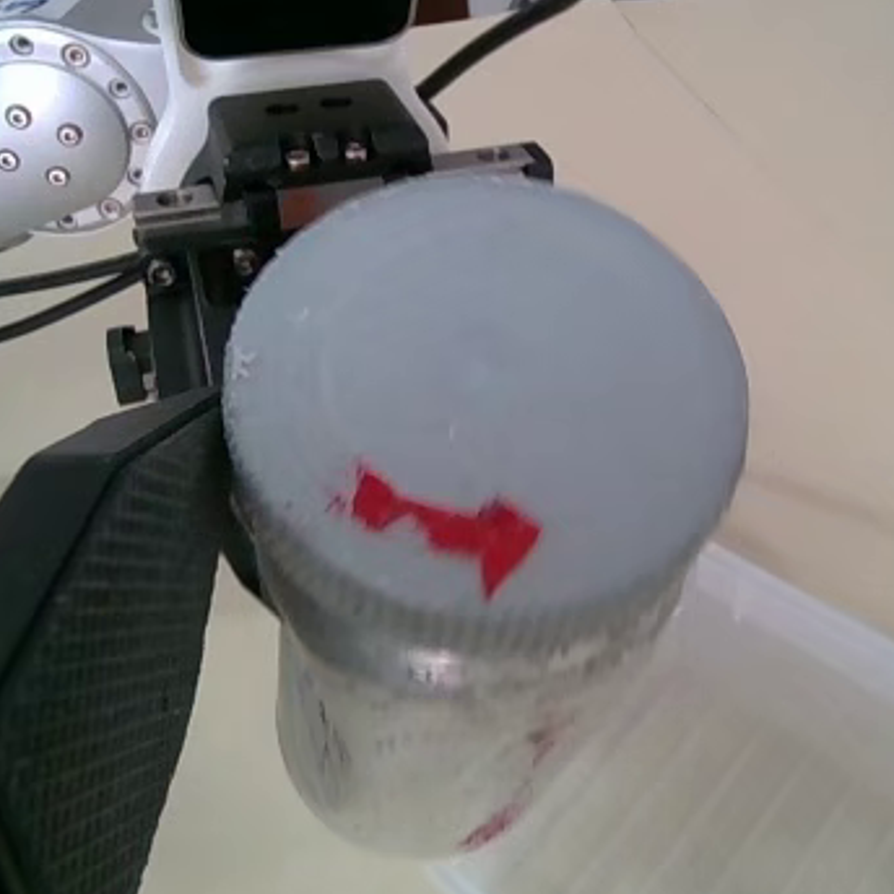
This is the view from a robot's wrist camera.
For the grey lid, the width is 2 inches.
